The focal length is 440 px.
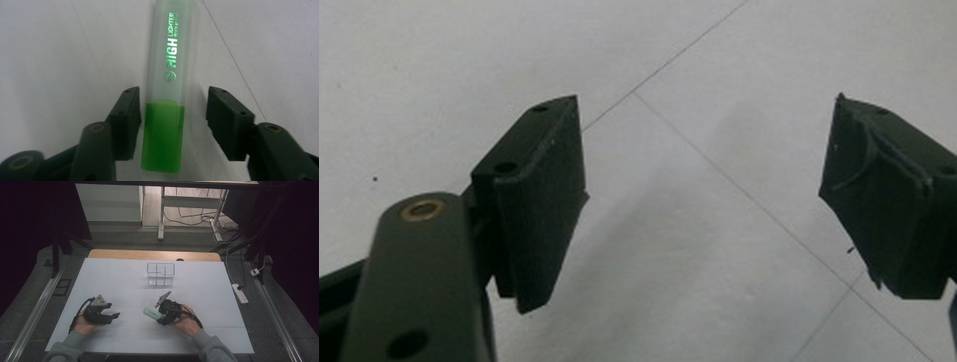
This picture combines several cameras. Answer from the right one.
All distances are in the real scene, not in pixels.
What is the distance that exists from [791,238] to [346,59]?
0.161m

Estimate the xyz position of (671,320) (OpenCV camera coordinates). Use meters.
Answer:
(0.009, 0.039, 0.121)

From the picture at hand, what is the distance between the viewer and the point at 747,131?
143 mm

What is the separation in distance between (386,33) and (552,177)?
0.374ft

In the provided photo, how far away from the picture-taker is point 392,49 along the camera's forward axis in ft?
0.523

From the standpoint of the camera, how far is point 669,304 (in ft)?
0.403

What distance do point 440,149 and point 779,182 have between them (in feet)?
0.356

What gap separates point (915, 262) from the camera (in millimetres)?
77

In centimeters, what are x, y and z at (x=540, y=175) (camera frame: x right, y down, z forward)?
(-1.8, -0.1, 8.6)

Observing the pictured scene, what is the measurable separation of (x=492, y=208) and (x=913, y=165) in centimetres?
7.7

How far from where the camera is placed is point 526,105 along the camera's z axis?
5.88 inches

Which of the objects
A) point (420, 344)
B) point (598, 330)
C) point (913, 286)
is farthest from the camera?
point (598, 330)

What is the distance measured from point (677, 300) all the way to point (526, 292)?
0.049m

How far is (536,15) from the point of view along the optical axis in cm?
16.4

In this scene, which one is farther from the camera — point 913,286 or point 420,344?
point 913,286

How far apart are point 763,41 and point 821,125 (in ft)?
0.129

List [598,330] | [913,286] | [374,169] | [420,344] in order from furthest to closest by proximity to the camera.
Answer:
[374,169]
[598,330]
[913,286]
[420,344]

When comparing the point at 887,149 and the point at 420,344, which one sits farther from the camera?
the point at 887,149

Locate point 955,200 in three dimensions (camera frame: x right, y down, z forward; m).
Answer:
(0.055, 0.003, 0.070)

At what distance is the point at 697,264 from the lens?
12.7 centimetres

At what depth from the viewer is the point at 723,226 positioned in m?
0.131

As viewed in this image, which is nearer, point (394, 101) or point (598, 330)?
point (598, 330)

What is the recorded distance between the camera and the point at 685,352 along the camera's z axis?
0.118m
